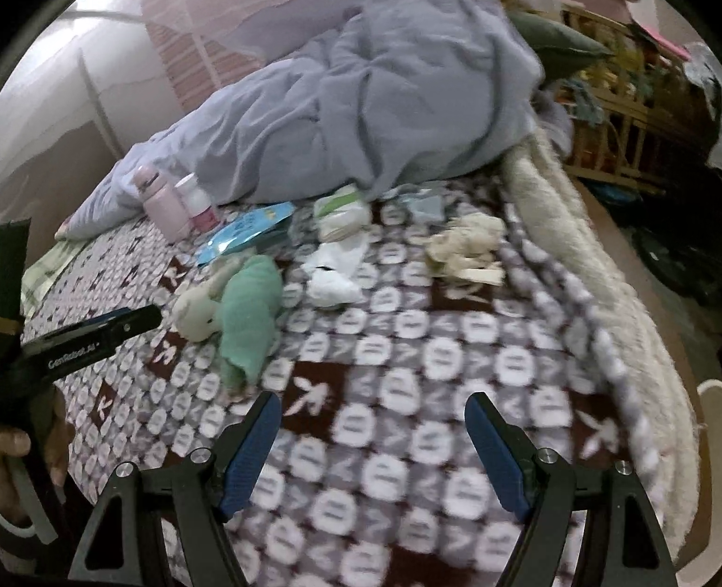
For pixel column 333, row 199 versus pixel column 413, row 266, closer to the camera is pixel column 413, row 266.
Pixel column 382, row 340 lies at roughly 0.203 meters from the camera.
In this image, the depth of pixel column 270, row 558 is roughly 0.106 meters.
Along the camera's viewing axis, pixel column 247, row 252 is 0.277 meters out.
